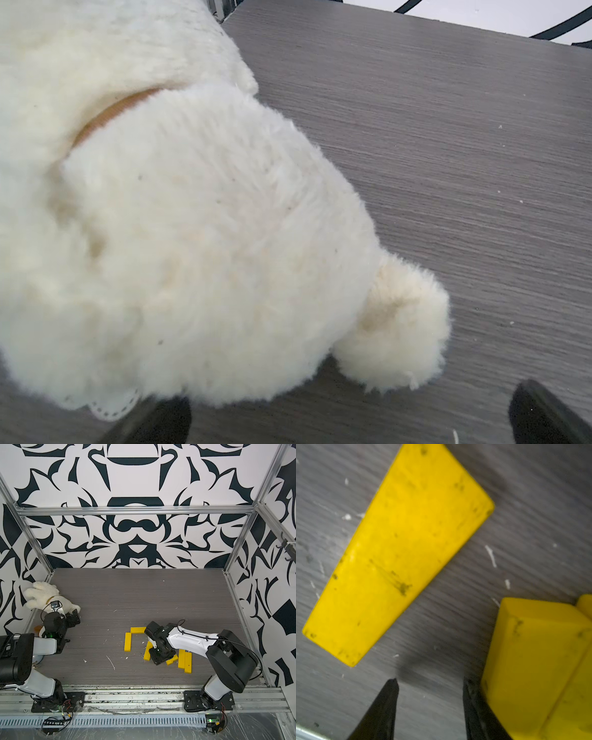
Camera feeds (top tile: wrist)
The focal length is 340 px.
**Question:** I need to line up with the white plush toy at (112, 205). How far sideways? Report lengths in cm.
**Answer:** left 5.8 cm

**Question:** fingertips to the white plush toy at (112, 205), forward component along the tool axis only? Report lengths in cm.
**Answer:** 1.5 cm

